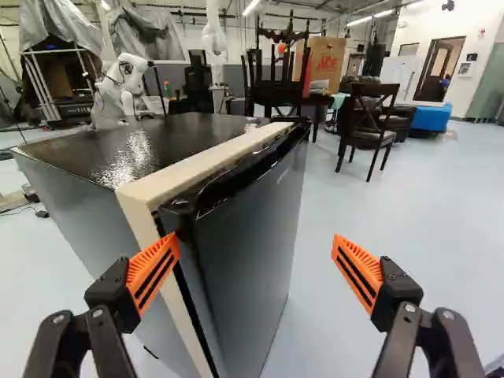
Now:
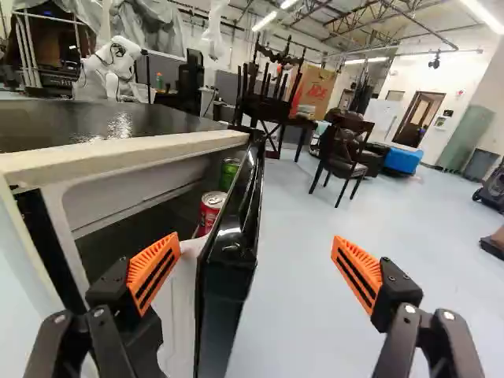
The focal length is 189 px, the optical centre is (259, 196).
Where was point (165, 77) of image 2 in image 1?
[173, 84]
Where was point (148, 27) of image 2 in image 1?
[145, 37]
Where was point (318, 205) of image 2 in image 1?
[348, 183]
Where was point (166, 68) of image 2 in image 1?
[172, 75]
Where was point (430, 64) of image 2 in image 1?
[444, 7]
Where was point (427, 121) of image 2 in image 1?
[449, 70]
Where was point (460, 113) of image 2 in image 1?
[485, 54]
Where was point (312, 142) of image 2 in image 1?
[326, 118]
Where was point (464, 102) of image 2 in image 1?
[488, 42]
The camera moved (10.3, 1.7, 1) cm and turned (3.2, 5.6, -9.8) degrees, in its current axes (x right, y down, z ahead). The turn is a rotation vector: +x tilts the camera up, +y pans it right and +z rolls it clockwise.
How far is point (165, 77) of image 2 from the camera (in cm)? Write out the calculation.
In image 1: (173, 84)
Lens distortion: small
With the camera's turn undone = (173, 84) rotated by (-3.2, -5.6, 9.8) degrees = (173, 79)
Shift in x = 173 − 165 = 8 px, too small to triangulate
Estimated depth ≈ 267.3 cm
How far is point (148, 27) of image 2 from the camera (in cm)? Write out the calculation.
In image 1: (145, 37)
Lens distortion: small
With the camera's turn undone = (145, 37) rotated by (-3.2, -5.6, 9.8) degrees = (154, 27)
Shift in x = 154 − 148 = 6 px, too small to triangulate
Estimated depth ≈ 281.9 cm
